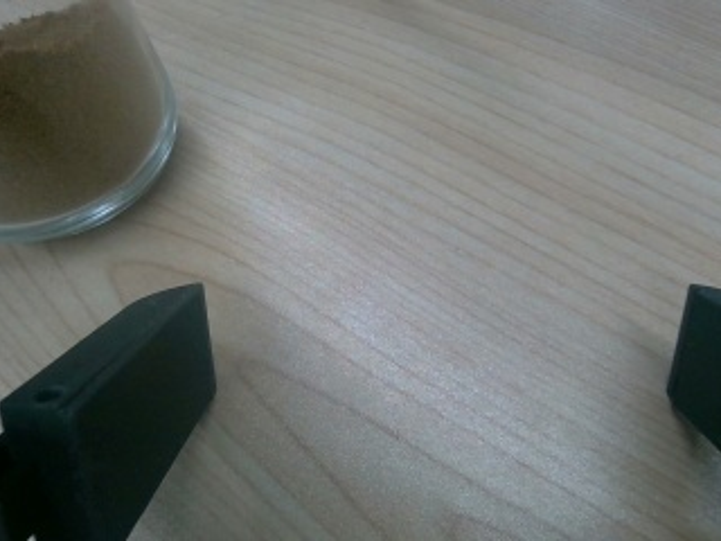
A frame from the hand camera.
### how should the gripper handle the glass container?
Grip it gently by the sides and keep it upright, since glass can break and the contents could spill.

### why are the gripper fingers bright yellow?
They aren't yellow, both fingers are dark, close to black.

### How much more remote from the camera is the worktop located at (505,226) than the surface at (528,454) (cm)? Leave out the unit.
2.0

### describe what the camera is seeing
Two dark gripper fingers are spread over a light wood-grain surface, with a clear glass container of brown powdery stuff partly in view at the top left.

